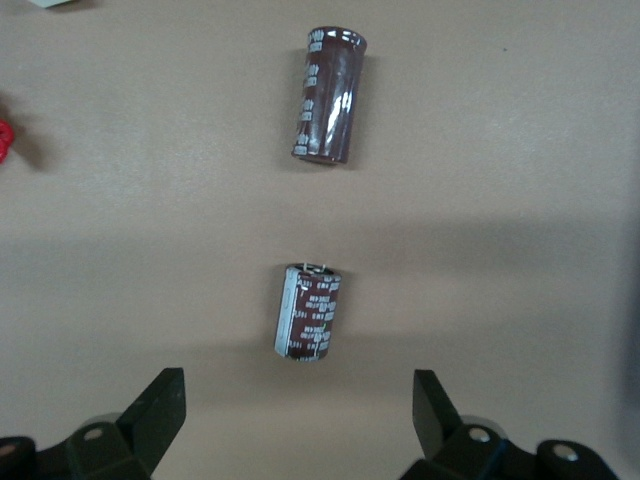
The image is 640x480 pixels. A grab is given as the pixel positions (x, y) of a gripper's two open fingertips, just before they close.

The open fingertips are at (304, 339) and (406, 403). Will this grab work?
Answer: No

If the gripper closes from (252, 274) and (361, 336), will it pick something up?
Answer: Yes

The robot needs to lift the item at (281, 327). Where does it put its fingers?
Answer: [[262, 298], [352, 313]]

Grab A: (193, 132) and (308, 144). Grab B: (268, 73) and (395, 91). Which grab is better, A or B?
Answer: B

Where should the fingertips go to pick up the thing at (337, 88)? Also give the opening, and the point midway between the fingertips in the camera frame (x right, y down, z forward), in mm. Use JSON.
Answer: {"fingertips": [[281, 97], [375, 111]], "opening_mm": 50, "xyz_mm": [3, -74, 204]}

